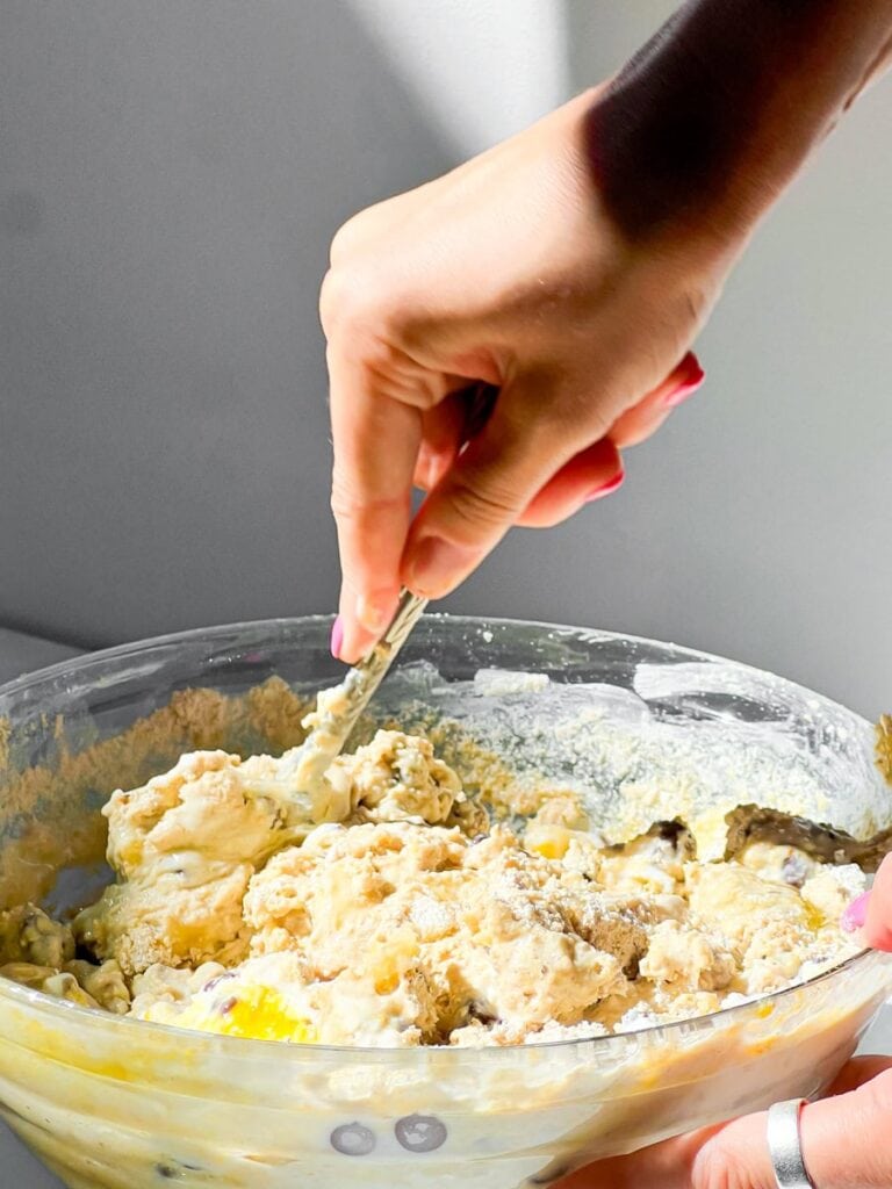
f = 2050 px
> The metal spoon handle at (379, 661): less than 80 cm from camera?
yes
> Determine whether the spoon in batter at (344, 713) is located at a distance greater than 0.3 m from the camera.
yes
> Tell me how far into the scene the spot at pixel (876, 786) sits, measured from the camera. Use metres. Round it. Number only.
0.55
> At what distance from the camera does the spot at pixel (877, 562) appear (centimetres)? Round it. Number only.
65
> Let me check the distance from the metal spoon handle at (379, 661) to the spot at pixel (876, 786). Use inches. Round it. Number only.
5
